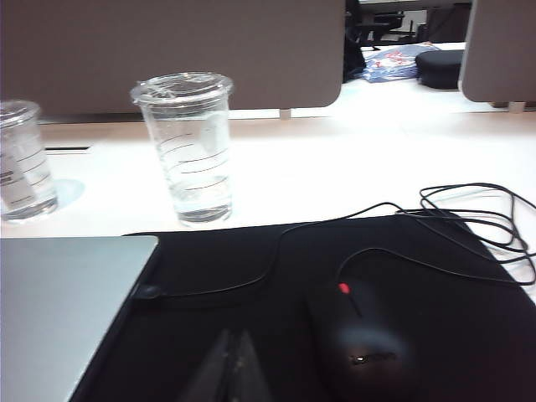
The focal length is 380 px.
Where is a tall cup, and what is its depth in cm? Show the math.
Location: (188, 151)
Edges: (182, 73), (182, 222)
Size in the image = 222 − 73 = 149 px
Physical size ≈ 15.6 cm
Depth = focal length × physical size ÷ size in the image = 380 × 15.6 ÷ 149 = 39.8 cm
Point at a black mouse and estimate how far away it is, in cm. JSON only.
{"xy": [360, 343], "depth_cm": 23.1}
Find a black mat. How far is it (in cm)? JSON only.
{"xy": [435, 336], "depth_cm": 26.9}
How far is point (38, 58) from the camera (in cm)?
68.7
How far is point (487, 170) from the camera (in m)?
0.49
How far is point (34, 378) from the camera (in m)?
0.24
